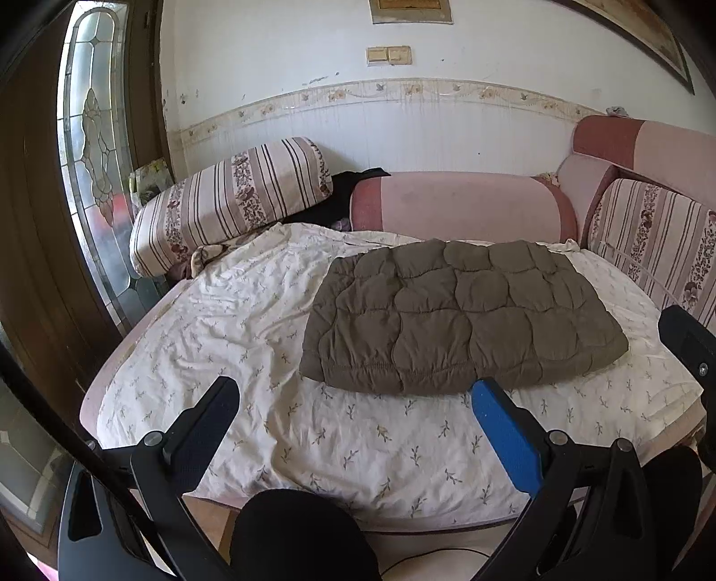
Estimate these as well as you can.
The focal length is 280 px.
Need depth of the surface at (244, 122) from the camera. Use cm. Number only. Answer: 95.3
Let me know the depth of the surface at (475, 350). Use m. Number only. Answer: 0.323
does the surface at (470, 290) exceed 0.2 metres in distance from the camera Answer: Yes.
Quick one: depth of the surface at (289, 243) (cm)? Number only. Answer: 85.0
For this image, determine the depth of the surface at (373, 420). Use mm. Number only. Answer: 328
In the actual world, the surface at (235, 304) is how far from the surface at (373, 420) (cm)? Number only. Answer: 44.1
